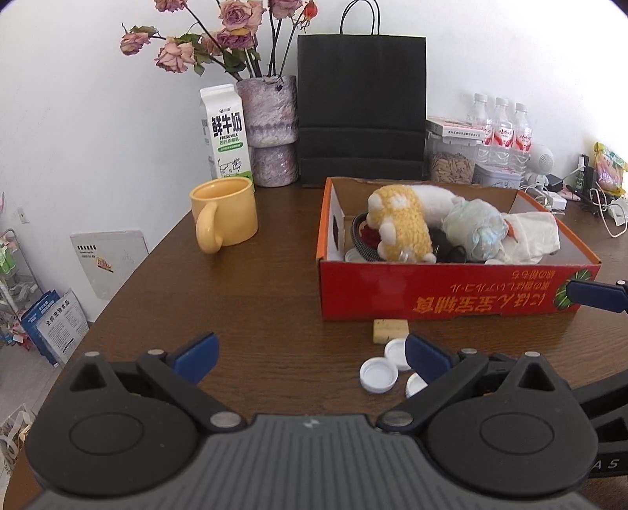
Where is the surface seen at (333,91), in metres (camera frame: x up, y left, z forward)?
(0.330, -0.041, 0.496)

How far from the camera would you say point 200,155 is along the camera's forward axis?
69.3 centimetres

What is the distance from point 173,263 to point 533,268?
0.433 m

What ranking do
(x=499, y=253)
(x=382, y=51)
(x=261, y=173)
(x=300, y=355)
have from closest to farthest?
(x=300, y=355), (x=499, y=253), (x=382, y=51), (x=261, y=173)

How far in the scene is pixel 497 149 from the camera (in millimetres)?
558

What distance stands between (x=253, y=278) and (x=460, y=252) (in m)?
0.236

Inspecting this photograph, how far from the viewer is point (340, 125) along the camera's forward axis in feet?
1.747

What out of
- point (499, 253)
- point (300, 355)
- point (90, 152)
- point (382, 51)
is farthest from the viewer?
point (90, 152)

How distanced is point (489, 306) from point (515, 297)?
0.104 ft

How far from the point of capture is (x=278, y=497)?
0.037 metres

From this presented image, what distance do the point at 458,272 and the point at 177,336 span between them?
0.271 m

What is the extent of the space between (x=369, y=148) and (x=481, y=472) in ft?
1.911

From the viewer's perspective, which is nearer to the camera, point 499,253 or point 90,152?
point 499,253

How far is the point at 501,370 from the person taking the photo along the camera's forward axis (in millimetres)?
78

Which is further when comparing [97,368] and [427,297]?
[427,297]

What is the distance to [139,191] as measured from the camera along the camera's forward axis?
0.767m

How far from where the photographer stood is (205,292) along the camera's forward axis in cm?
32.5

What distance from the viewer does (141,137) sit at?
0.673 m

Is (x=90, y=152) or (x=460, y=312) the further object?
(x=90, y=152)

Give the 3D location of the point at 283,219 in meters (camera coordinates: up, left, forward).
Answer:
(0.069, 0.048, 0.475)

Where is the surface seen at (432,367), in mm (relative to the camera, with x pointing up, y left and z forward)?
(-41, -47, 103)

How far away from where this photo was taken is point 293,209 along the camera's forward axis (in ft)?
1.662

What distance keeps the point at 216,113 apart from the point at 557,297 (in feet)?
1.957
